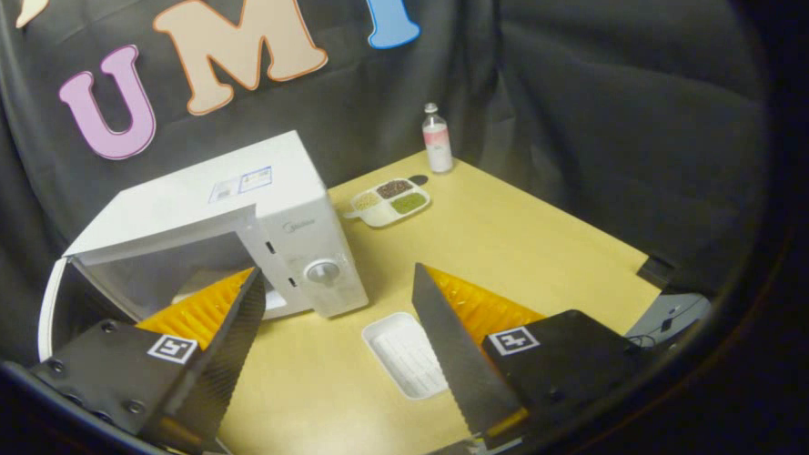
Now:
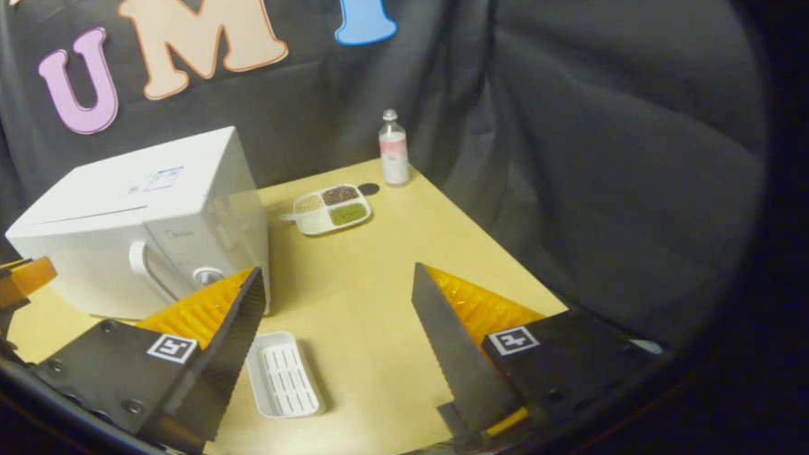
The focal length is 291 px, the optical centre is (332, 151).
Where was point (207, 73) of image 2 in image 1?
[252, 84]
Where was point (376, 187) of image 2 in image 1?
[424, 178]
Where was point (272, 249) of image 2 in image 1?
[350, 243]
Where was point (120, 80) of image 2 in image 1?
[158, 99]
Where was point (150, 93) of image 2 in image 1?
[194, 109]
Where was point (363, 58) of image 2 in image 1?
[394, 60]
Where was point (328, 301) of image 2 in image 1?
hidden
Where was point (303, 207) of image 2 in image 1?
[362, 204]
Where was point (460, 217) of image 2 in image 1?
[511, 189]
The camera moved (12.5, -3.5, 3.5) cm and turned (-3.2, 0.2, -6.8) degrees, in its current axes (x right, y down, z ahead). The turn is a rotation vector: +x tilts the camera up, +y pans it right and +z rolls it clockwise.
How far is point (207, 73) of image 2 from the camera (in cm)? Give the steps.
In image 1: (252, 84)
Lens distortion: too large to triangulate
Estimated depth ≈ 62.6 cm
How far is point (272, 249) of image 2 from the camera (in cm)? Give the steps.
In image 1: (350, 243)
Lens distortion: too large to triangulate
Estimated depth ≈ 55.0 cm
